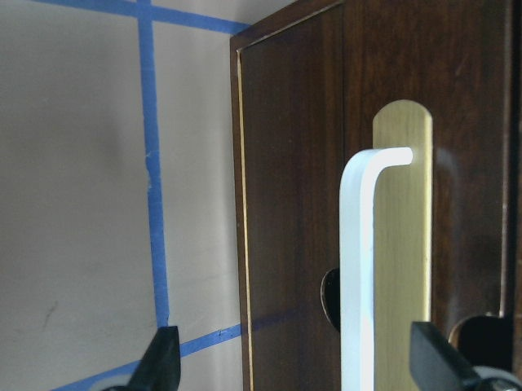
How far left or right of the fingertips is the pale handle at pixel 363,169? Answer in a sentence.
Measured sideways from the fingers, the position of the pale handle at pixel 363,169 is 2.7 cm to the right.
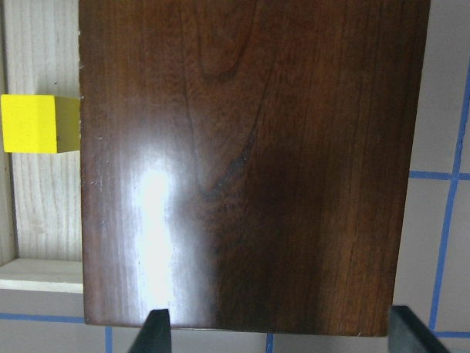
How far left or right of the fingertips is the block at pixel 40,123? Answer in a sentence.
Measured sideways from the fingers, the position of the block at pixel 40,123 is 19.5 cm to the left.
